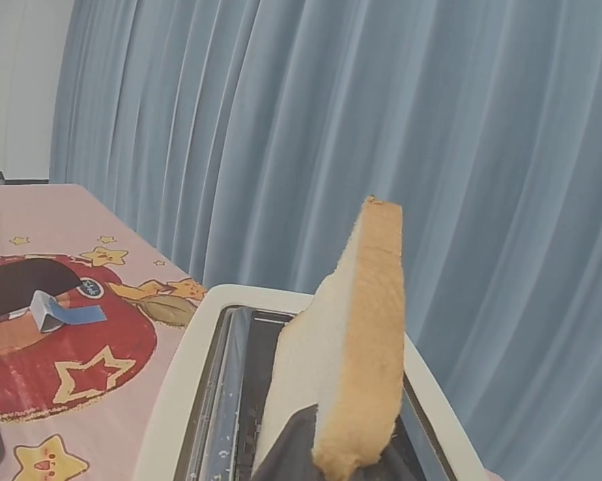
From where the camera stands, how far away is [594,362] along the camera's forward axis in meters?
0.578

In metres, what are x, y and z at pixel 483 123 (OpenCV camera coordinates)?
(0.389, -0.254, 0.679)

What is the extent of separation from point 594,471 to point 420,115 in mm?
969

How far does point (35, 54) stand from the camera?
274.7 cm

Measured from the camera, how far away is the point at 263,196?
1144 mm

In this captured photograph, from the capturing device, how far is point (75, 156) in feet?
8.389

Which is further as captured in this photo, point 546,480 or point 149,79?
point 149,79

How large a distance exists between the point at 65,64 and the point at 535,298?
3.920 meters

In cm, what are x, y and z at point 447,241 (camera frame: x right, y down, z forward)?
(33.1, 0.4, 76.3)

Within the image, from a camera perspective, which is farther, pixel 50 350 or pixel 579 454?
pixel 579 454

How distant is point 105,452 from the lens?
244mm

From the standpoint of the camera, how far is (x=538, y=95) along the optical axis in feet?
2.113

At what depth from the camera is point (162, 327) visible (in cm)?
42.6

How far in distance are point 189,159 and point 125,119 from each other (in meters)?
0.803

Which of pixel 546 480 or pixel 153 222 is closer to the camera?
pixel 546 480

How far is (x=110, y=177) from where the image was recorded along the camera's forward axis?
6.728 ft

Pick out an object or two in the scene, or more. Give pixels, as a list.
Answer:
- bread slice [360, 324]

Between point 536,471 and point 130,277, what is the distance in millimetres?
1005
